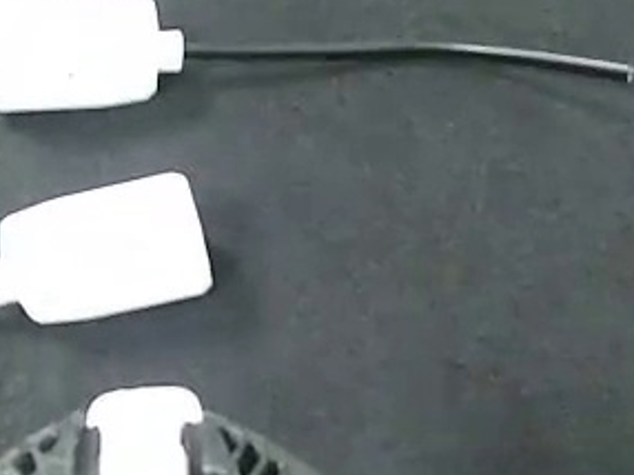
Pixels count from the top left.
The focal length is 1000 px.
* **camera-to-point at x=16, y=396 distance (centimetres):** 24
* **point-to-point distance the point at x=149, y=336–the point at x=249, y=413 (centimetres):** 3
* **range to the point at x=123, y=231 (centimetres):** 24
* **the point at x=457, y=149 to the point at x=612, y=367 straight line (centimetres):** 7
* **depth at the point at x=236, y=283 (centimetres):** 26
